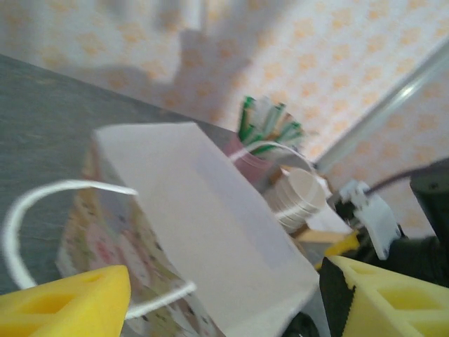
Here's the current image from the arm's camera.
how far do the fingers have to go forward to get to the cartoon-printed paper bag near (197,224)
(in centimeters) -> 11.2
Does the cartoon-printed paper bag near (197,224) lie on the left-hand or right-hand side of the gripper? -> left
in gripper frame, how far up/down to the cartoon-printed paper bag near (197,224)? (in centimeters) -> 6.5 down
